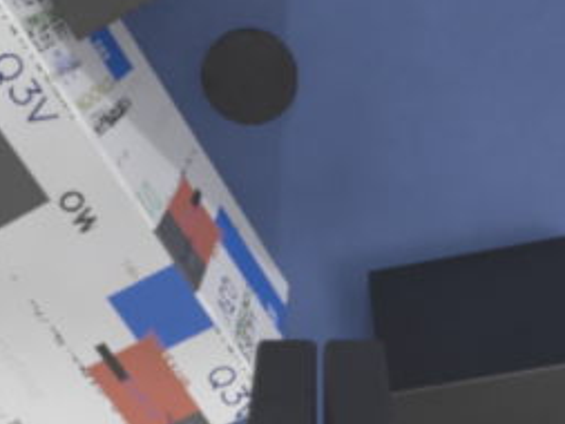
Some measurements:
(1) nearer the camera? the spot at column 166, row 318 or the coin at pixel column 249, row 76
Solution: The spot at column 166, row 318
(2) nearer the camera? the spot at column 557, row 43 or the spot at column 128, row 157
Solution: The spot at column 128, row 157
(3) nearer the camera? the spot at column 391, row 360 or the spot at column 492, row 215
Solution: The spot at column 391, row 360
(4) Find the distance between the box at pixel column 18, row 239 and the camera. Use millimeters. A rough figure will do.
Solution: 165 mm
(5) How far back from the lens is the spot at column 79, row 217? Use millimeters. A rough figure will do.
Solution: 163 mm
(6) Taking depth into account, what's the distance between the spot at column 492, row 215 and the coin at pixel column 249, row 76? Use millimeters. A rough figure will do.
Solution: 78 mm
